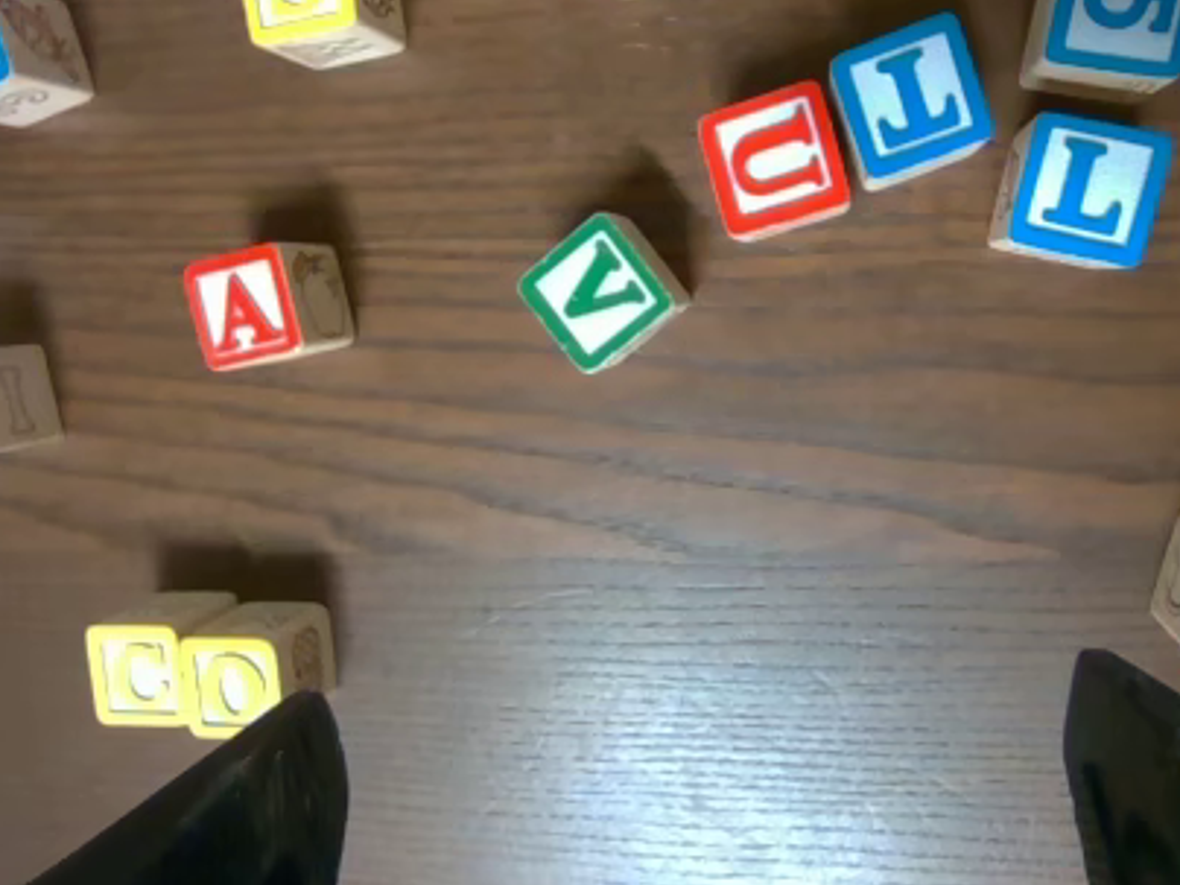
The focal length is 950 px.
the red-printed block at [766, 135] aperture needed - 3.0 cm
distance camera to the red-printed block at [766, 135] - 22.2 cm
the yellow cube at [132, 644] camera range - 26.9 cm
